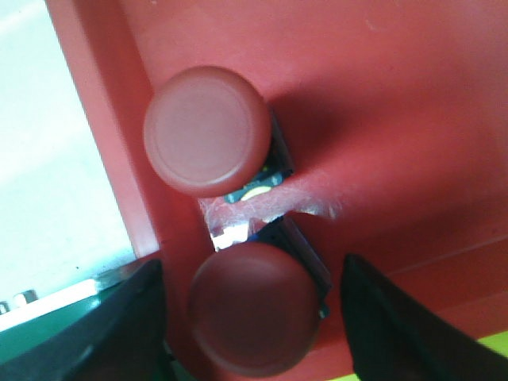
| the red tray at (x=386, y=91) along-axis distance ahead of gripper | 8.0 cm |
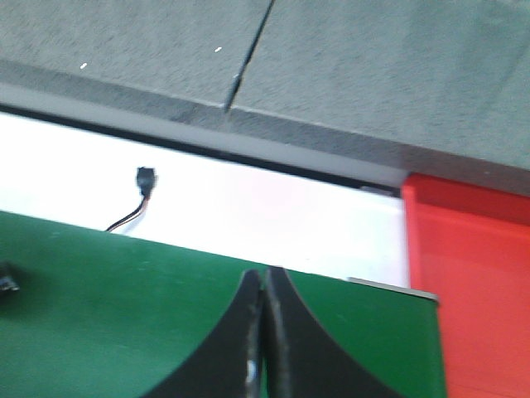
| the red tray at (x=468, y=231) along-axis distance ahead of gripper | 33.7 cm |
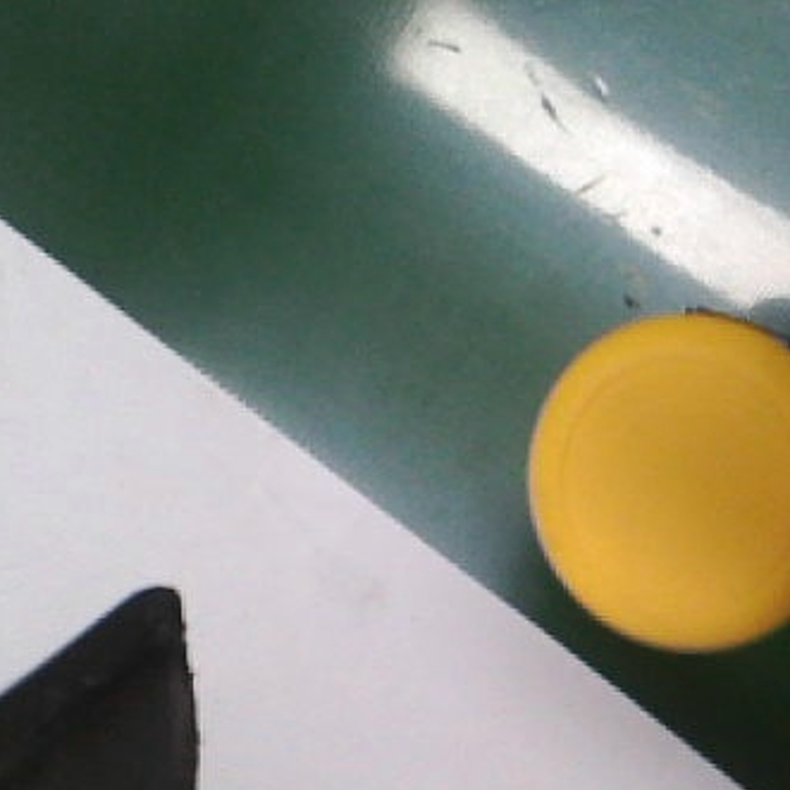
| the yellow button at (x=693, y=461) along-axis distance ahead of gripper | 2.0 cm |
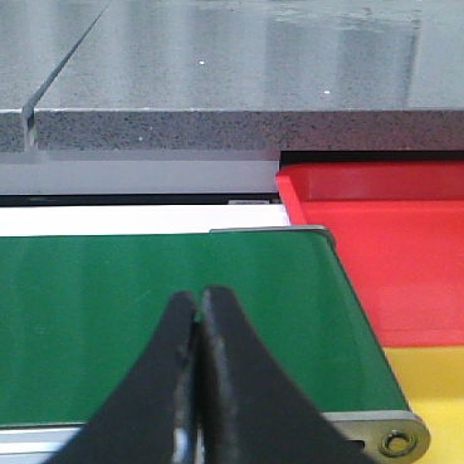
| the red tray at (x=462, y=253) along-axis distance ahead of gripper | 34.0 cm |
